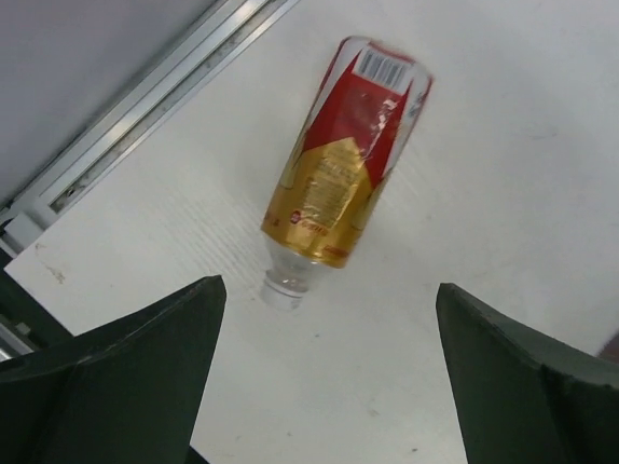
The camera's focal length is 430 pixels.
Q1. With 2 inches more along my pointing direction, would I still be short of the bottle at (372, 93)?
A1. yes

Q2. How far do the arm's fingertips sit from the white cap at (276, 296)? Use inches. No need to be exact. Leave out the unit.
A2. 6

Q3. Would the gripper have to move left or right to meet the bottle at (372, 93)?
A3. right

